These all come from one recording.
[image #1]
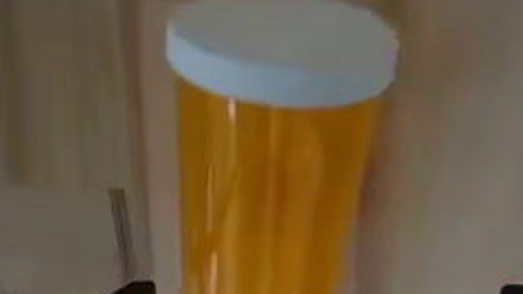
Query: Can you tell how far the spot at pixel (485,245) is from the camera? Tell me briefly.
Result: Somewhere near 166 mm.
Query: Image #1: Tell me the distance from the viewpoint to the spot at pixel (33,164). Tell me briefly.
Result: Roughly 168 mm from the viewpoint.
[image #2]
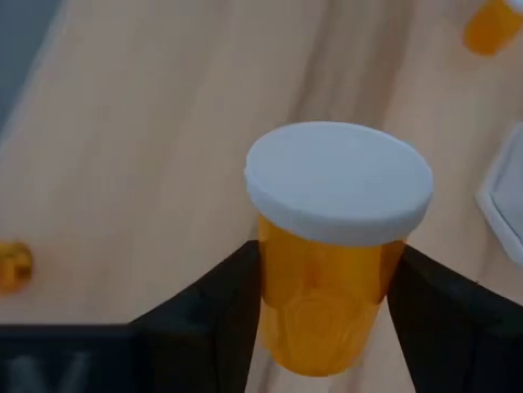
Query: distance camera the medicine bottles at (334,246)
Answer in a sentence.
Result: It's roughly 71 mm from the lens.
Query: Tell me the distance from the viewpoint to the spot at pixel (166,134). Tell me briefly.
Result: Roughly 270 mm.
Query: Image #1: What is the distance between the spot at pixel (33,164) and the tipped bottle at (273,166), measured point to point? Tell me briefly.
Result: Just about 84 mm.
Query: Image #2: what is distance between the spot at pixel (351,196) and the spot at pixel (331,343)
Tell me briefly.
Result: Straight line: 43 mm.
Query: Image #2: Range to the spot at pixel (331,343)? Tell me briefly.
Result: Depth: 91 mm.
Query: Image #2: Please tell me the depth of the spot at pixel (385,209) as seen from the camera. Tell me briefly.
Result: 69 mm, roughly.
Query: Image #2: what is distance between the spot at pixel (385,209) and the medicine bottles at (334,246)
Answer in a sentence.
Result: They're about 13 mm apart.
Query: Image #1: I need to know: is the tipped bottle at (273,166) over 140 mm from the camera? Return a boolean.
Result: False
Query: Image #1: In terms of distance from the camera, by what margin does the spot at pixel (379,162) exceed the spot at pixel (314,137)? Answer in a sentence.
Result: The gap is 47 mm.
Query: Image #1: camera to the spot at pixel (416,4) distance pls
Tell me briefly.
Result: Depth: 141 mm.
